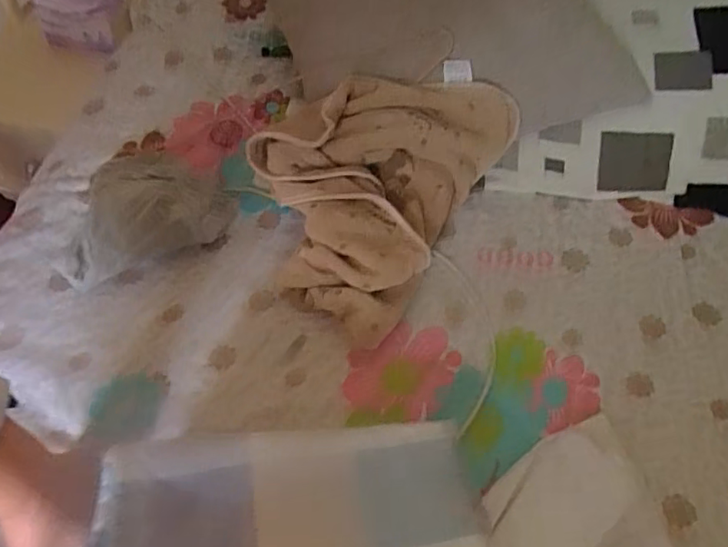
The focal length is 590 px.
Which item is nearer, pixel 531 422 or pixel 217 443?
pixel 217 443

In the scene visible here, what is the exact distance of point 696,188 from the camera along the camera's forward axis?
0.702 metres

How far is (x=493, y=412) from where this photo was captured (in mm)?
542

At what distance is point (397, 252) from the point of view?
56.7cm

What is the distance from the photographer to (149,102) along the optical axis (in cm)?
76.4

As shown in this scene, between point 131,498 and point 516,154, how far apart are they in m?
0.548

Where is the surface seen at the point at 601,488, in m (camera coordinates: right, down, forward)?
(0.197, 0.178, 0.490)

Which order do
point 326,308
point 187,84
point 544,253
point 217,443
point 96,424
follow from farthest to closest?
point 187,84 > point 544,253 > point 326,308 > point 96,424 > point 217,443

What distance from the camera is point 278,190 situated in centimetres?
61.4

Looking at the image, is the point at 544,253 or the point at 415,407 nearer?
the point at 415,407

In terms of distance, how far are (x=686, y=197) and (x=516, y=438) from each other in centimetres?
38.4

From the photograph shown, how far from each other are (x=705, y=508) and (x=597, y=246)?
0.285 meters

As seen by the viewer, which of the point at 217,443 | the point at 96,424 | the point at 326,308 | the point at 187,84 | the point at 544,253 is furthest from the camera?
the point at 187,84

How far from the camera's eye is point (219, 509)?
40.6 centimetres

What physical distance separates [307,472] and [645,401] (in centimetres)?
33.3

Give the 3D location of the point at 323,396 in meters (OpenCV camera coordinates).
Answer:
(-0.038, 0.114, 0.545)

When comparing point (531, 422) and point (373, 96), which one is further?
point (373, 96)

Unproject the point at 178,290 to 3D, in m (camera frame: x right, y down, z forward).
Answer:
(-0.192, 0.018, 0.602)

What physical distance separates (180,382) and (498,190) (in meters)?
0.427

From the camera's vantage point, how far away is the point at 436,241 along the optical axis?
0.657m

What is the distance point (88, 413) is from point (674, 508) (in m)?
0.510

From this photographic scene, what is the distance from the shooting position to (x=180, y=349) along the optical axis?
559mm

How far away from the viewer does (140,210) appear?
23.08 inches
